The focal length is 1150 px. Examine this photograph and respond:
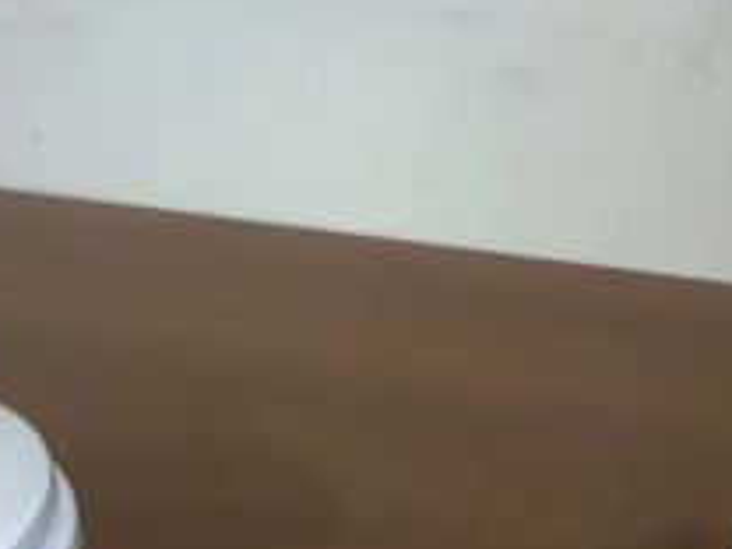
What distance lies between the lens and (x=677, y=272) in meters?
0.609

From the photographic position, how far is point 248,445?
462 mm

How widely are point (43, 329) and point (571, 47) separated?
28.1 centimetres

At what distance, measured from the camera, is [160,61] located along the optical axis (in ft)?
2.126

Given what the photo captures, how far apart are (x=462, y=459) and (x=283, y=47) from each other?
0.269m

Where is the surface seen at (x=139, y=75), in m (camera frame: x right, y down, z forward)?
(-0.113, -0.103, 0.655)

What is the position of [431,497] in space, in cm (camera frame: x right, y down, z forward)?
(2.5, 8.3, 42.6)

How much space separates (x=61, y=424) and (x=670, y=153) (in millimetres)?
318

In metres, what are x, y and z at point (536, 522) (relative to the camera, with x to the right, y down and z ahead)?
(0.062, 0.090, 0.410)

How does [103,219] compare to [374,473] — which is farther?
[103,219]

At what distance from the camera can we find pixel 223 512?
42.0 cm

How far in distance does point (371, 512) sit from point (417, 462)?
0.119ft

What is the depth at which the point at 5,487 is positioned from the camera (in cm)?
36.8

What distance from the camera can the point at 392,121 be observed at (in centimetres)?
62.3

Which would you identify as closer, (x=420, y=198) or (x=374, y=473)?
(x=374, y=473)

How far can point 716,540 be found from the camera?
39.5 cm

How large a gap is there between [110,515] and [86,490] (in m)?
0.019

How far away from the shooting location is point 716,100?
1.865ft

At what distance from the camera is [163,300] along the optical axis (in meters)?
0.577

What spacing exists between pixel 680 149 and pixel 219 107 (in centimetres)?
24.5
